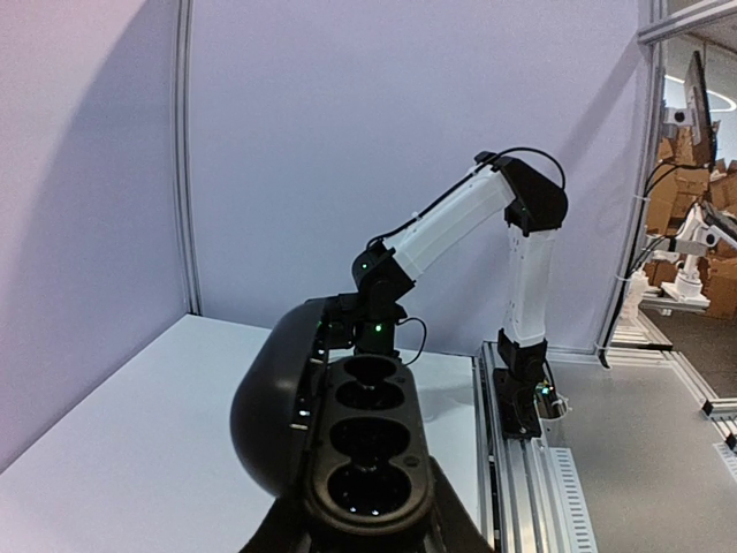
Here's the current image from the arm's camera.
From the camera's point of view, is point 57,316 or point 536,113 farther away? Tell me briefly.
Point 536,113, it's more distant.

Quick check: how far is point 648,502 from point 154,475? Tell me briefly.
About 29.2 in apart.

Tell me if point 154,475 is beyond 29 in from the camera.
Nope

Camera-to-point 606,123 range? Tell me briefly.
26.0 in.

What's the camera depth reading for point 296,158? Tell me briefly.
Estimated at 31.6 in.

Measure point 606,123 to point 69,423, straight line. Tell me briefly.
~46.0 in

Which is nearer to the camera, would you say: point 69,423 or point 648,502? Tell me briefly.
Point 648,502, I think.

Please compute the straight-line distance between point 296,158 and point 536,113. Tell me briefly.
About 19.9 in.

